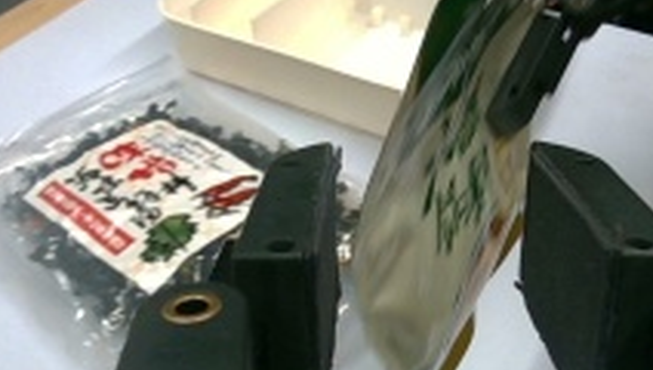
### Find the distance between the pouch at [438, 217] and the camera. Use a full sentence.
The estimated depth of the pouch at [438, 217] from the camera is 199 mm.

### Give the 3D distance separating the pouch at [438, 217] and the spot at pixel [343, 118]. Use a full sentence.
The distance separating the pouch at [438, 217] and the spot at pixel [343, 118] is roughly 261 mm.

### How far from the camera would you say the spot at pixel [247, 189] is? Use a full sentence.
The camera is separated from the spot at pixel [247, 189] by 385 mm.

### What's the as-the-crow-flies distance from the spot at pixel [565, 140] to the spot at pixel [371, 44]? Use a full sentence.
The spot at pixel [565, 140] and the spot at pixel [371, 44] sit about 171 mm from each other.

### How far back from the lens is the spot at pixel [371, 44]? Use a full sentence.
The distance between the lens and the spot at pixel [371, 44] is 529 mm.

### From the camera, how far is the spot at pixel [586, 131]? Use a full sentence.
From the viewpoint of this photo, the spot at pixel [586, 131] is 455 mm away.

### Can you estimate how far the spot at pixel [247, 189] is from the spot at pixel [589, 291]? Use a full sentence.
Going straight from the spot at pixel [589, 291] to the spot at pixel [247, 189] covers 314 mm.

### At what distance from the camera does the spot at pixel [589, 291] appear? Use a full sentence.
The distance between the lens and the spot at pixel [589, 291] is 81 mm.

